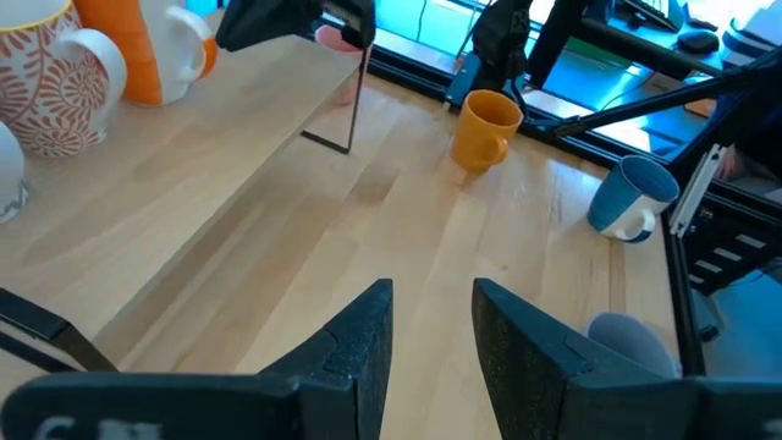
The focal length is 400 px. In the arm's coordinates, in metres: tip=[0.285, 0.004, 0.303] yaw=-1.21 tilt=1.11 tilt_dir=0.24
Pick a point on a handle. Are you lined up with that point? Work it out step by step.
Handle: pixel (208, 42)
Spot straight below the gripper: below the picture
Error right in the picture ≈ -0.153 m
Error up in the picture ≈ 0.274 m
Picture right, in the arm's axes = (cos(yaw), sin(yaw)) = (cos(-1.21), sin(-1.21)) = (0.353, -0.936)
Picture up, in the arm's axes = (-sin(yaw), cos(yaw)) = (0.936, 0.353)
Move = error right × picture right + error up × picture up = -0.153 × (0.353, -0.936) + 0.274 × (0.936, 0.353) = (0.202, 0.240) m
New position = tip + move = (0.285, 0.004) + (0.202, 0.240) = (0.487, 0.244) m
Length of the move = √(0.202² + 0.240²) = 0.314 m
Lined up (within 0.02 m)? 0.314 ≥ 0.02, so no
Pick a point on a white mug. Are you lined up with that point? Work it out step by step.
White mug: pixel (12, 158)
Spot straight below the gripper: below the picture
Error right in the picture ≈ -0.214 m
Error up in the picture ≈ 0.120 m
Picture right, in the arm's axes = (cos(yaw), sin(yaw)) = (cos(-1.21), sin(-1.21)) = (0.353, -0.936)
Picture up, in the arm's axes = (-sin(yaw), cos(yaw)) = (0.936, 0.353)
Move = error right × picture right + error up × picture up = -0.214 × (0.353, -0.936) + 0.120 × (0.936, 0.353) = (0.037, 0.243) m
New position = tip + move = (0.285, 0.004) + (0.037, 0.243) = (0.322, 0.247) m
Length of the move = √(0.037² + 0.243²) = 0.246 m
Lined up (within 0.02 m)? 0.246 ≥ 0.02, so no
